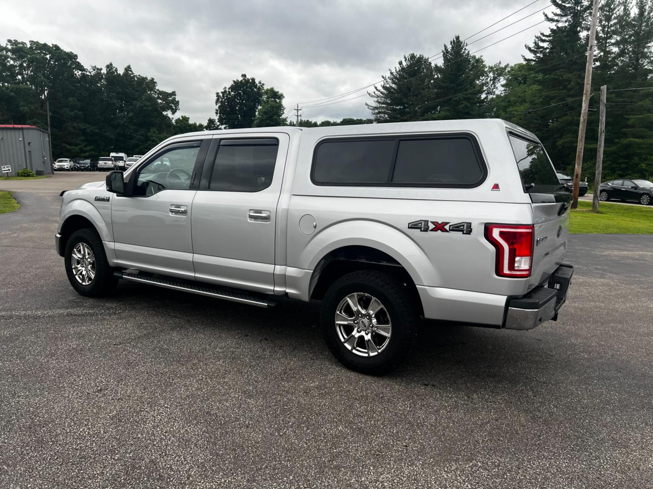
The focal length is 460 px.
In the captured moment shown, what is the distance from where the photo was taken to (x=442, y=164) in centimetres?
345

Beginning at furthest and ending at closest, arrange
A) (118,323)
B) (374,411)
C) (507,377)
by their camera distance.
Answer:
(118,323) → (507,377) → (374,411)

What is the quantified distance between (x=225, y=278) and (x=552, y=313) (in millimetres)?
2843

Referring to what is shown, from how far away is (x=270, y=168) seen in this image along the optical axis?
167 inches

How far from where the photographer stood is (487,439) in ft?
9.37

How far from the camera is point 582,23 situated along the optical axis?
153ft

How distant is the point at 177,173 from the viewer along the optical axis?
487 centimetres

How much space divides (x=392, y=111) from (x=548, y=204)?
2130 inches

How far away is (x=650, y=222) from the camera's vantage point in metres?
17.8

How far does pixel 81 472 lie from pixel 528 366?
135 inches

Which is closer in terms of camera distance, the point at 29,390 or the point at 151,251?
the point at 29,390

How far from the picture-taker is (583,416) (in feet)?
10.4

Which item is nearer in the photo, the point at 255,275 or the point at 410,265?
the point at 410,265

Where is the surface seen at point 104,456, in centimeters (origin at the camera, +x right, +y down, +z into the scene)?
(-124, 119, 258)

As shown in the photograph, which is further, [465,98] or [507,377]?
[465,98]

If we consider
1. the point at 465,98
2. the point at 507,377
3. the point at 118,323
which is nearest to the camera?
the point at 507,377

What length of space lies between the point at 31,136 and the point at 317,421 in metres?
48.6

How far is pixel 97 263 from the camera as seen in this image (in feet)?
17.6

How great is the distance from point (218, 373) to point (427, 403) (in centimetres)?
162

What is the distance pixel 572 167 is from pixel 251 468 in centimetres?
4702

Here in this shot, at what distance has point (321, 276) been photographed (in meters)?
4.11

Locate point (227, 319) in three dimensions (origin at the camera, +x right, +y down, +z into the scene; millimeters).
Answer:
(-1069, 814, 4992)

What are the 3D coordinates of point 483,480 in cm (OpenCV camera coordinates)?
(83, 126, 246)
